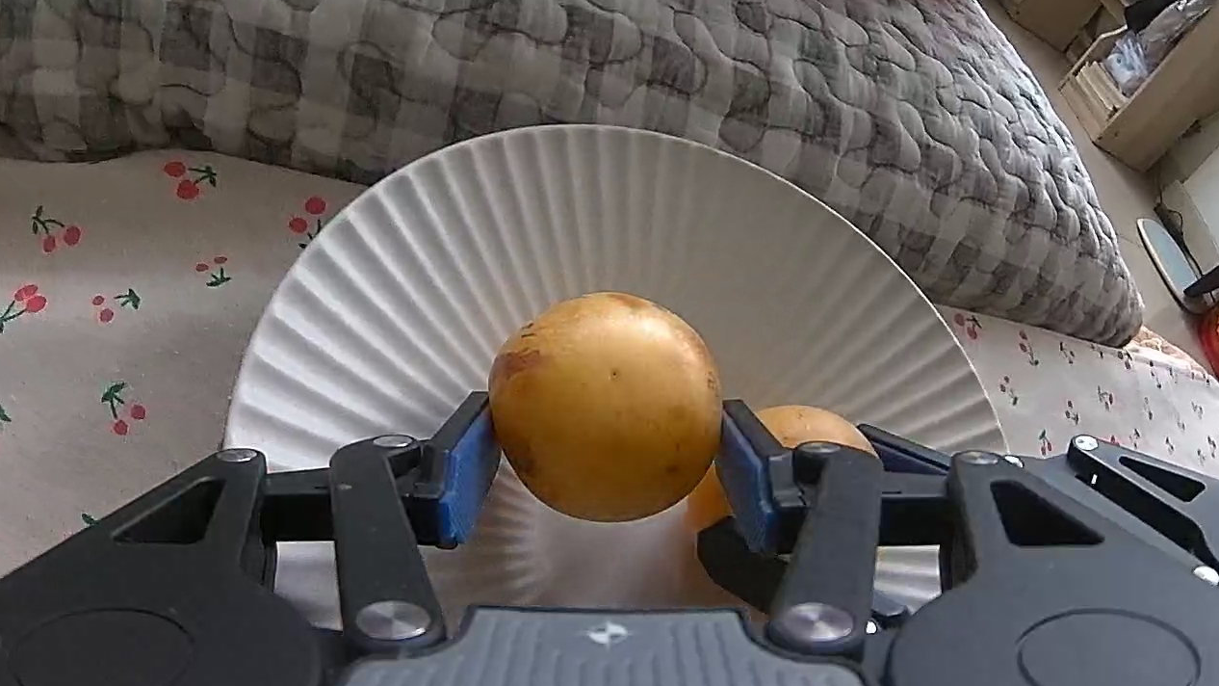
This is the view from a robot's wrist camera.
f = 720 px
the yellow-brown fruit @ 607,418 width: 4.4 cm.
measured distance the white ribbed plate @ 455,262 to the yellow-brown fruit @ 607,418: 6.8 cm.
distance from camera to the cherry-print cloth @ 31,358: 14.2 cm.
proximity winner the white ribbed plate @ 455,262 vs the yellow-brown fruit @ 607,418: The yellow-brown fruit.
